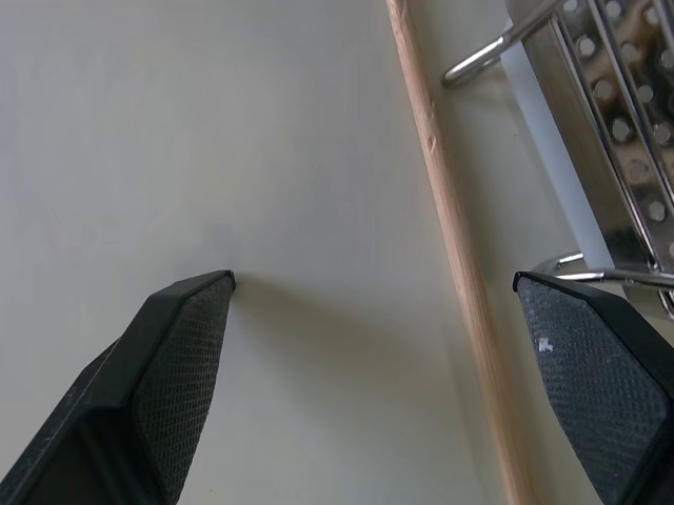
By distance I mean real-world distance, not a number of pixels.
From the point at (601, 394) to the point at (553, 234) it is 0.054 m.
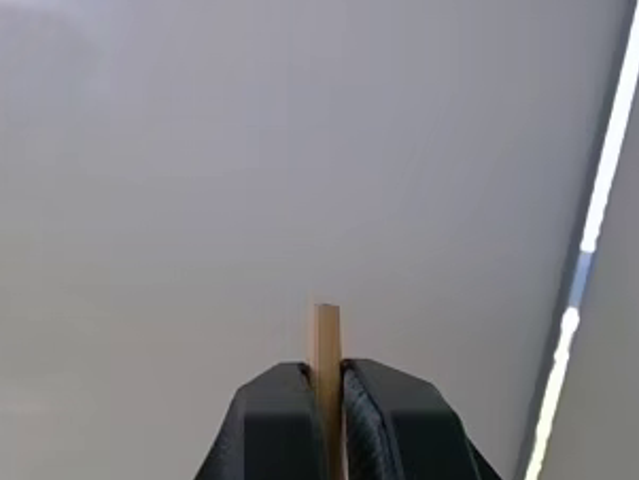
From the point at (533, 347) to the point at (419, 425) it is 0.644 m.
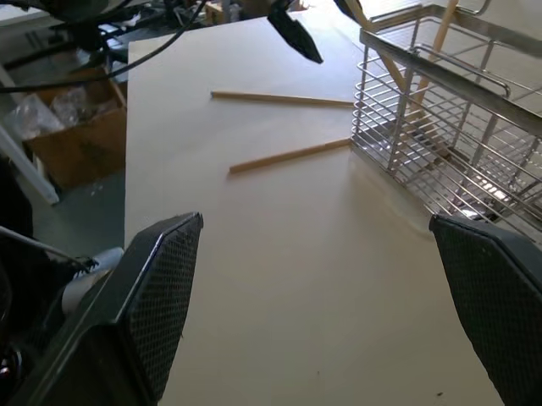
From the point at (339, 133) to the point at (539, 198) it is 0.218 m.
